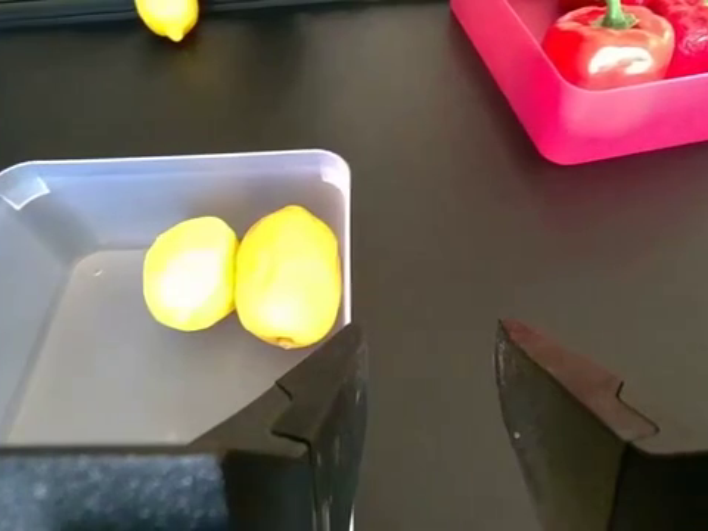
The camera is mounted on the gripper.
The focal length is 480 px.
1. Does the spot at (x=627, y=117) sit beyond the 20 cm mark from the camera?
Yes.
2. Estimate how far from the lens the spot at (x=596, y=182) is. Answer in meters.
0.319 m.
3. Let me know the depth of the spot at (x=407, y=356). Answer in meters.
0.258 m.
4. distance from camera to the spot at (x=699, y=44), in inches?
11.9 in.
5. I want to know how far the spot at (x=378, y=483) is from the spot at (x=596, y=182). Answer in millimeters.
241 mm.
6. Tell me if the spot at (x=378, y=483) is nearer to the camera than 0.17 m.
No.
